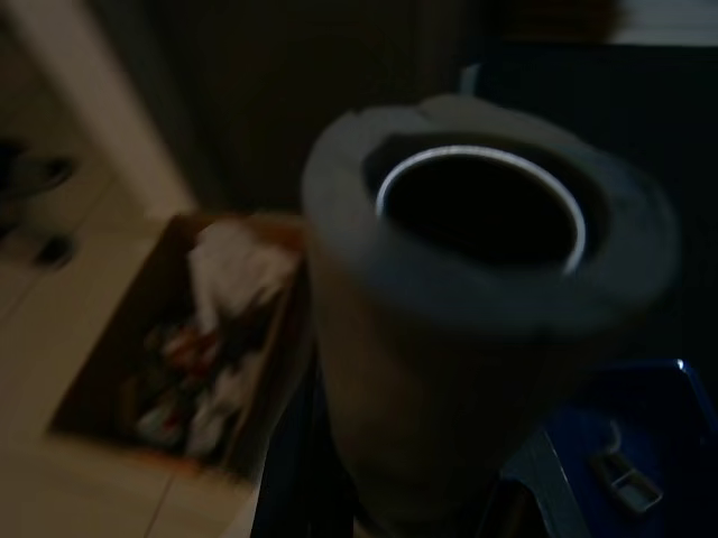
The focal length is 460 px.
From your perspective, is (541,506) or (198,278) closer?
(541,506)

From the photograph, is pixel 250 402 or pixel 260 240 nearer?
pixel 250 402

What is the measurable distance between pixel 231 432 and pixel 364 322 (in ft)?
2.692

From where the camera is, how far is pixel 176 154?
0.937 metres

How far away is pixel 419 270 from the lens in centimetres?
4.2

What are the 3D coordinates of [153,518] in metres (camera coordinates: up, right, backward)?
(-0.446, -0.369, -0.807)

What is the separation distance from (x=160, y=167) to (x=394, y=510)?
98.4 centimetres

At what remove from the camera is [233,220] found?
93.5cm

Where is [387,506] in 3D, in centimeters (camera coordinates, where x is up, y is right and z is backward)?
(-3.5, 0.4, -6.7)

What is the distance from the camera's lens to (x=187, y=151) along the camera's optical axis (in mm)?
964

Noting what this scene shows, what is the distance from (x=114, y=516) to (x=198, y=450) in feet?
0.769

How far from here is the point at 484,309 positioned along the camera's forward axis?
41 mm

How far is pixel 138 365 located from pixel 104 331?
11.2cm

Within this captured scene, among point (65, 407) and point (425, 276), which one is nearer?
point (425, 276)

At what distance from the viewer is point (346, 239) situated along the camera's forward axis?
0.143 feet

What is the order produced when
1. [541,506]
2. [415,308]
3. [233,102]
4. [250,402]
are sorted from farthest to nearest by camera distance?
[233,102], [250,402], [541,506], [415,308]

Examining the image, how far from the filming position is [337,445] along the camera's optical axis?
65mm

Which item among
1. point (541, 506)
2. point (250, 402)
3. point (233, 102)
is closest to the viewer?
point (541, 506)

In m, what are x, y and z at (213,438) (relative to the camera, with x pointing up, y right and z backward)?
(-0.286, -0.246, -0.763)

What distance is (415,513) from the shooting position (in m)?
0.069

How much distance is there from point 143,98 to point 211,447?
2.070ft

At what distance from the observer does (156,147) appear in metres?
0.886
